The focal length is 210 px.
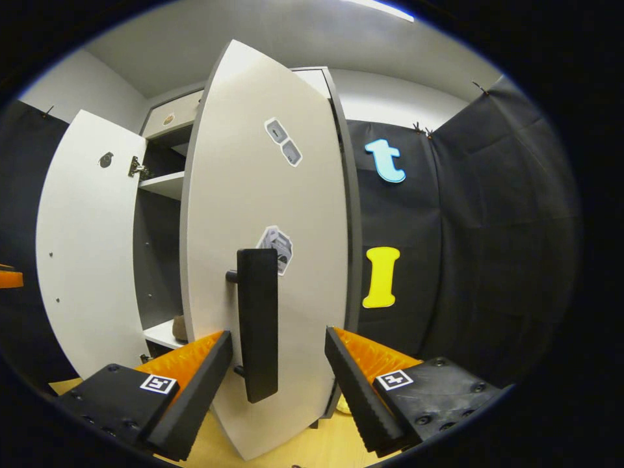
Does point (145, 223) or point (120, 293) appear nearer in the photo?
point (120, 293)

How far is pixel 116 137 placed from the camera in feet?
0.914

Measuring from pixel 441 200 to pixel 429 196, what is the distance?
0.070 m

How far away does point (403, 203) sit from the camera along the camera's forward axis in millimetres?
864

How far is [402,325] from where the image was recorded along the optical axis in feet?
2.646

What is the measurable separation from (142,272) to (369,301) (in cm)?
85.2

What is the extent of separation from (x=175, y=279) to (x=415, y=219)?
0.982 metres

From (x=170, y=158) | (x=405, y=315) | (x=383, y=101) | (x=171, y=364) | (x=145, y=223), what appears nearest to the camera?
(x=171, y=364)

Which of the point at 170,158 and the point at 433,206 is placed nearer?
the point at 170,158

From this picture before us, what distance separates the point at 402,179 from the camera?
87.4cm

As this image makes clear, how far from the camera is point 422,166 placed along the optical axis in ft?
2.849

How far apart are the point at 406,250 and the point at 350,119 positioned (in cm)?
81.1

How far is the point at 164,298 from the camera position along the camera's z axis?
0.476 metres

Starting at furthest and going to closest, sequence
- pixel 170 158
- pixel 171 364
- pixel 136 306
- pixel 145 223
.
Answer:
pixel 170 158 > pixel 145 223 > pixel 136 306 > pixel 171 364

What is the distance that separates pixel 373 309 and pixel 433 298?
305 mm

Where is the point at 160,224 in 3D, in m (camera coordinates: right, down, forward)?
(-0.443, -0.036, 0.498)

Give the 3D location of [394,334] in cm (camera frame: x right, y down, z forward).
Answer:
(40.5, 51.1, 80.6)

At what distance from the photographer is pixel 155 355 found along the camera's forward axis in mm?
356

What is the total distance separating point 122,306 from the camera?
30.1 centimetres

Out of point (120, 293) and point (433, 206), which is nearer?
point (120, 293)

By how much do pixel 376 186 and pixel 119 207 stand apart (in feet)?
3.073

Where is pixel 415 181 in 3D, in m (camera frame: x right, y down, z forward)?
(0.496, -0.278, 0.867)

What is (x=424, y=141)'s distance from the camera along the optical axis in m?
0.876
